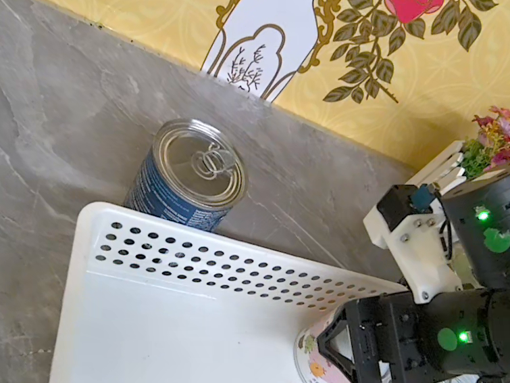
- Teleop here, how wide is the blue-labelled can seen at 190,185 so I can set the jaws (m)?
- 0.08 m
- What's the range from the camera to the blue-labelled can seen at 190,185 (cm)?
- 36 cm
